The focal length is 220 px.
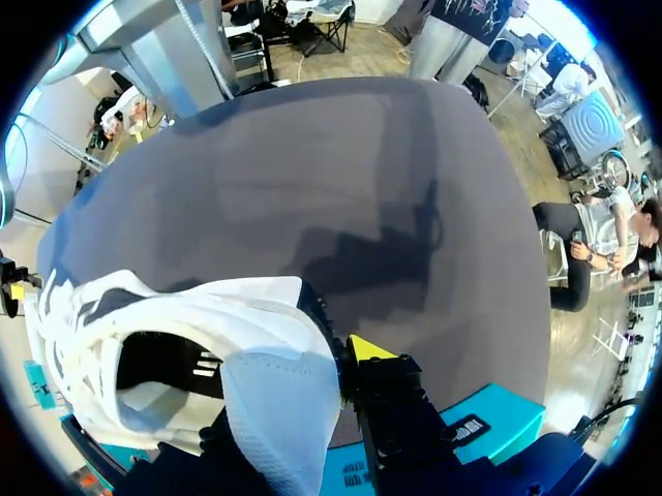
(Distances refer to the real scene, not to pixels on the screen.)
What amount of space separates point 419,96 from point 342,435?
2.091 ft

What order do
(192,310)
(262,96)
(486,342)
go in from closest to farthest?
(192,310)
(486,342)
(262,96)

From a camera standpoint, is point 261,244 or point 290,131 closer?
point 261,244

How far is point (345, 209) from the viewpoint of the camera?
0.972 ft

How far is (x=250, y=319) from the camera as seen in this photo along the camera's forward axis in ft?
0.279

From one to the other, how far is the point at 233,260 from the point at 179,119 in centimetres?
70.3

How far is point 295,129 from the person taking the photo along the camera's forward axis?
315mm

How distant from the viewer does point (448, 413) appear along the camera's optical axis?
237 millimetres

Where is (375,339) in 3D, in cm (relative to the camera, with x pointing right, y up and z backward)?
(6.2, -11.5, -26.9)

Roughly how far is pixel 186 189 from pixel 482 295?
0.509 meters

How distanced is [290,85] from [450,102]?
0.354 m

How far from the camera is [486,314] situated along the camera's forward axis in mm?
281

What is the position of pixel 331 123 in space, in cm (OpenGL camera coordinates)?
(0.4, 21.6, -32.0)

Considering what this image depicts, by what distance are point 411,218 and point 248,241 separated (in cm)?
23.1

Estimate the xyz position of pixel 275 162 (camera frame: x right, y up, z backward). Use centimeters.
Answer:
(-8.0, 13.6, -30.3)

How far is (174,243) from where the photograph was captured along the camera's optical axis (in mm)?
277

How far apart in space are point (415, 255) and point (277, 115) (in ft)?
1.058

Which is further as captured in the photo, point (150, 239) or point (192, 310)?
point (150, 239)

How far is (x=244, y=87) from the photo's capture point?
1.093 m

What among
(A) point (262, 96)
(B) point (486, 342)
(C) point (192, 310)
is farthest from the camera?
(A) point (262, 96)

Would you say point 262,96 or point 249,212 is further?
point 262,96

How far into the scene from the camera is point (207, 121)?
31.3 centimetres

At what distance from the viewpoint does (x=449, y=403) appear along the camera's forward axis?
0.254 m
